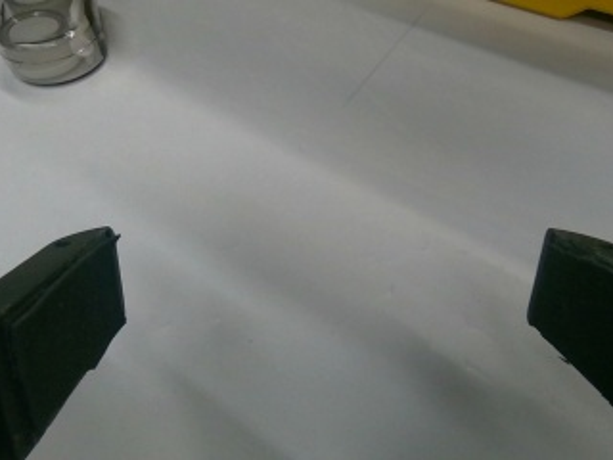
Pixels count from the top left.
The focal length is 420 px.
Farther one, pixel column 522, row 376 or pixel column 71, row 286?
A) pixel column 522, row 376
B) pixel column 71, row 286
=> A)
how far away is pixel column 112, row 43 from pixel column 522, row 376
A) 106 mm
B) 206 mm
=> B)
Need depth of pixel column 378, row 424 from the camera.
A) 54 mm
B) 103 mm
=> B)
